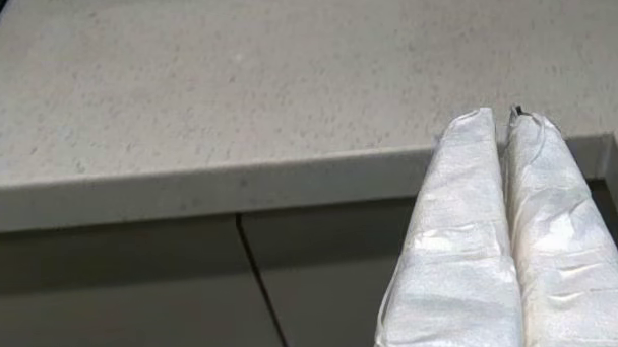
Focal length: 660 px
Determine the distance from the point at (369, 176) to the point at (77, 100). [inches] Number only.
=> 7.3
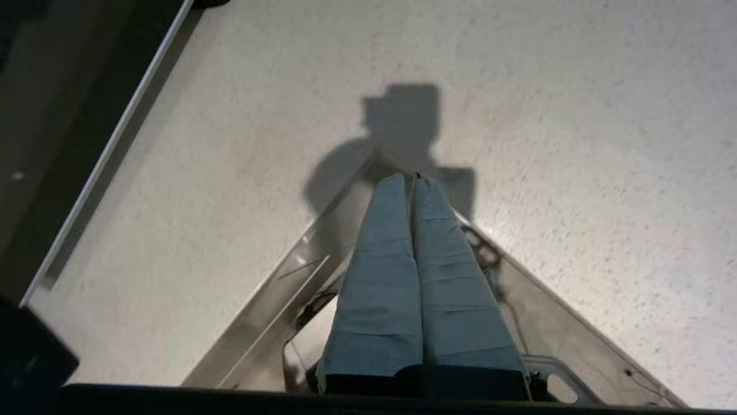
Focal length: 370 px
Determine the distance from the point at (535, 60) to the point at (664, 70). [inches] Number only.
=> 4.2
